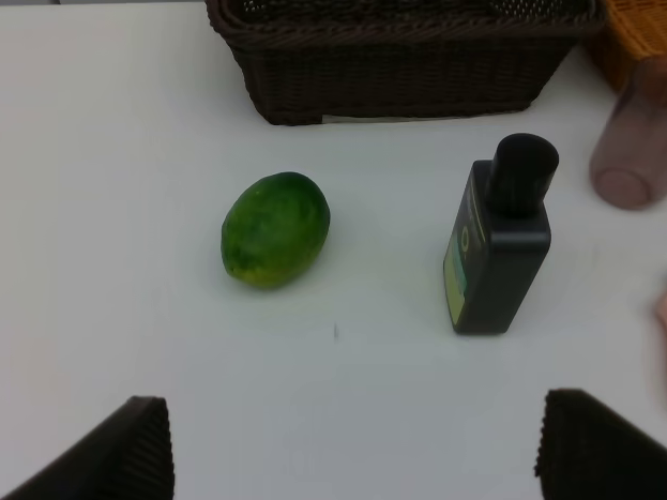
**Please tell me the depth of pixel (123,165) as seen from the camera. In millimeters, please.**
499

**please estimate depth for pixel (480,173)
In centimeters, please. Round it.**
37

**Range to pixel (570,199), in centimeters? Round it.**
51

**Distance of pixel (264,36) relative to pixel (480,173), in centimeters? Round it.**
17

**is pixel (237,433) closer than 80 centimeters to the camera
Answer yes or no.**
yes

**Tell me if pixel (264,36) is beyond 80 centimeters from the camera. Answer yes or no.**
no

